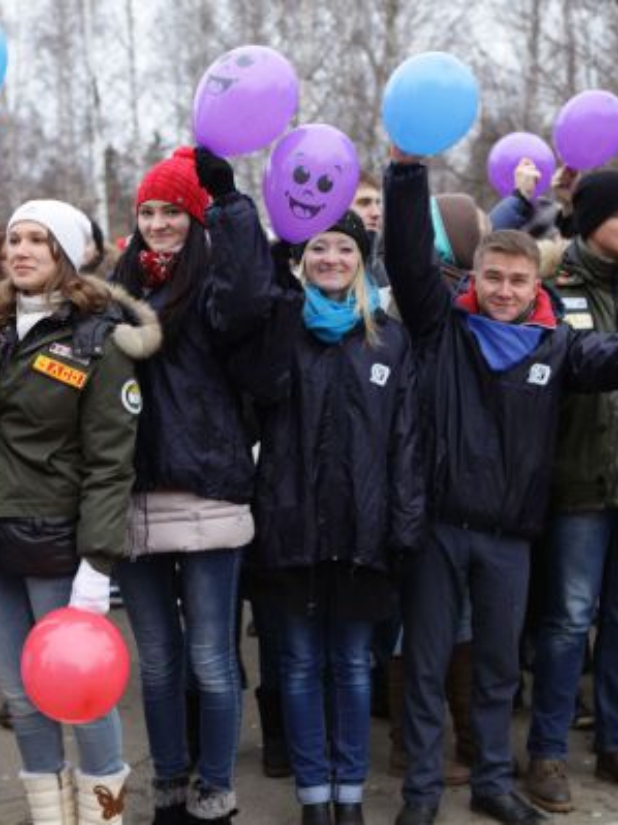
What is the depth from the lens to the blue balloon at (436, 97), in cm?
347.3
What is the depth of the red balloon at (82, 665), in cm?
302.5
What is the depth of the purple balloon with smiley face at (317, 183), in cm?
337.1
